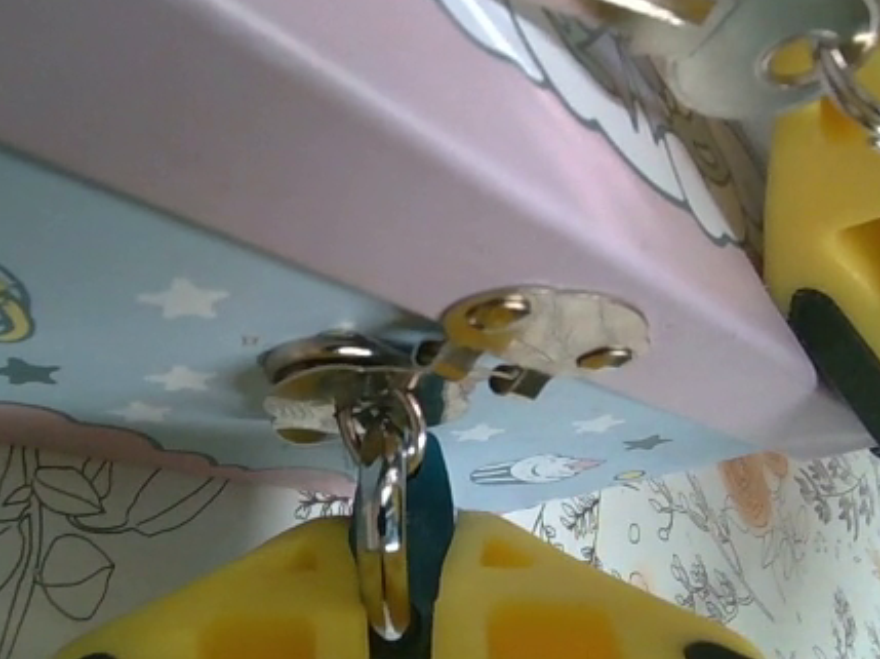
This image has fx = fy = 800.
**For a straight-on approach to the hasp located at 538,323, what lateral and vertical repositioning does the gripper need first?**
Correction is 10 mm to the right and 40 mm up.

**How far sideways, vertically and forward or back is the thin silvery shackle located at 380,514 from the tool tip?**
The thin silvery shackle located at 380,514 is 2 mm to the left, 19 mm up and 13 mm back.

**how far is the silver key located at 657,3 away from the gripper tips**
Approximately 67 mm.

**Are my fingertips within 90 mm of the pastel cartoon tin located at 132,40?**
yes

